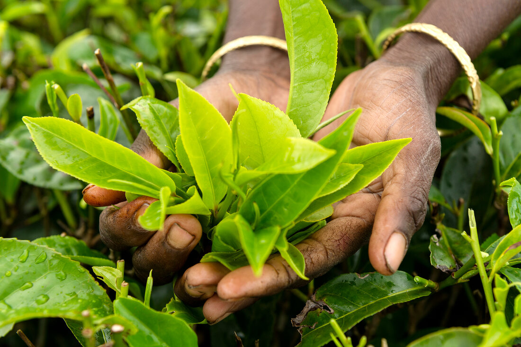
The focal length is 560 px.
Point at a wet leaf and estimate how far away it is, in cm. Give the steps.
Position in the image: (355, 302)
Endpoints: (299, 325), (411, 278)
Size in pixels = √((411 − 299)² + (325 − 278)²) = 121 px
Real size ≈ 6.1 cm
Depth = focal length × real size / size in pixels = 560 × 6.1 / 121 = 28.2 cm
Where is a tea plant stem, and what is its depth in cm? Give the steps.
Position in the image: (480, 262)
Endpoints: (468, 210), (492, 313)
Size in pixels = √((492 − 468)² + (313 − 210)²) = 106 px
Real size ≈ 4.8 cm
Depth = focal length × real size / size in pixels = 560 × 4.8 / 106 = 25.4 cm
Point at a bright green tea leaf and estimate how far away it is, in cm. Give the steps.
Position in the image: (94, 157)
Endpoints: (22, 119), (174, 190)
Size in pixels = √((174 − 22)² + (190 − 119)²) = 168 px
Real size ≈ 7.5 cm
Depth = focal length × real size / size in pixels = 560 × 7.5 / 168 = 25.0 cm
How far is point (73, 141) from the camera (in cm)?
24.8
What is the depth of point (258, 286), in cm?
24.4
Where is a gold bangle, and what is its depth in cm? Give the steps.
Position in the image: (452, 49)
Endpoints: (410, 22), (480, 84)
Size in pixels = √((480 − 410)² + (84 − 22)²) = 94 px
Real size ≈ 6.1 cm
Depth = focal length × real size / size in pixels = 560 × 6.1 / 94 = 36.3 cm
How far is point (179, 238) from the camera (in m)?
0.262
